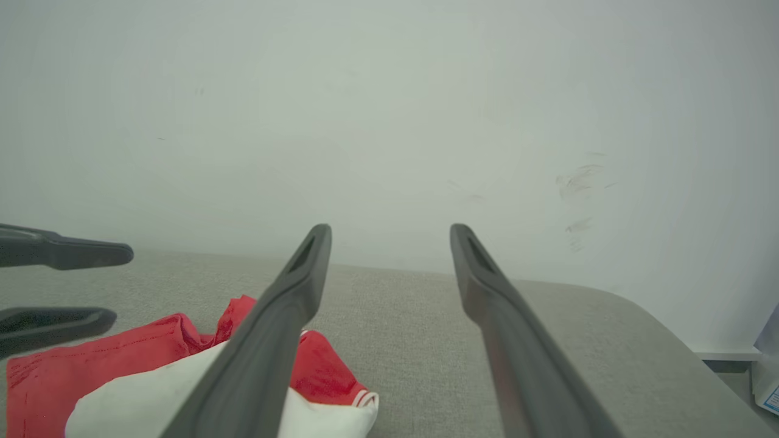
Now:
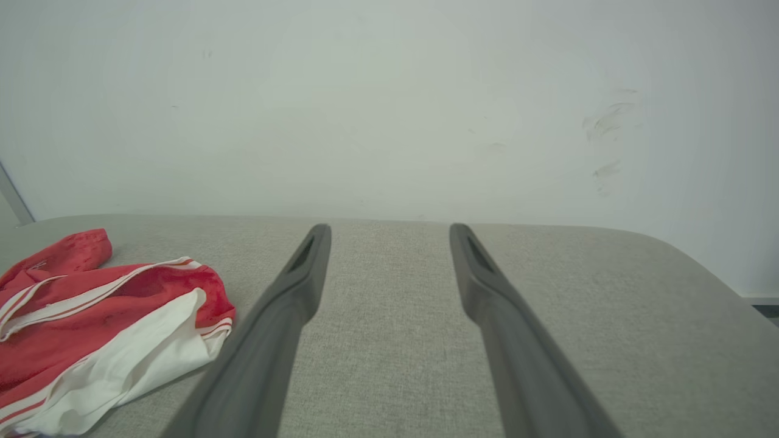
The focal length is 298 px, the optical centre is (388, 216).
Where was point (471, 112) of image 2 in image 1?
[452, 165]
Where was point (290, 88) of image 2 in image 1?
[279, 131]
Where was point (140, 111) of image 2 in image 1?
[125, 141]
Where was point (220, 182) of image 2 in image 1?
[200, 216]
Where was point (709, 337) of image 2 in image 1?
[672, 411]
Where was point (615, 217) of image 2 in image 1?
[588, 271]
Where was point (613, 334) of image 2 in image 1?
hidden
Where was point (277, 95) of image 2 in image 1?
[266, 136]
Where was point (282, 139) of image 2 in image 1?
[266, 177]
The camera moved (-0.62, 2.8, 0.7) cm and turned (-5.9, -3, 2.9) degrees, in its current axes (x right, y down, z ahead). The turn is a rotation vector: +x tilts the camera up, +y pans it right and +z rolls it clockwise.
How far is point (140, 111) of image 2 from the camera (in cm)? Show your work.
In image 1: (125, 141)
Lens distortion: too large to triangulate
Depth by eye: about 61.2 cm
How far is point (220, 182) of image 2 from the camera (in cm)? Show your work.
In image 1: (200, 216)
Lens distortion: small
Without the rotation = (200, 216) rotated by (5.9, 3, -2.9) degrees = (220, 195)
Shift in y = 195 - 182 = 13 px
Pixels from centre = 195 - 216 = -21 px
Depth = (focal length * move down - pixels from centre * move ahead) / shift = (298 * 2.8 - (-21) * 0.7) / 13 = (834.4 - (-14.7)) / 13 = 849.1 / 13 = 65.3 cm
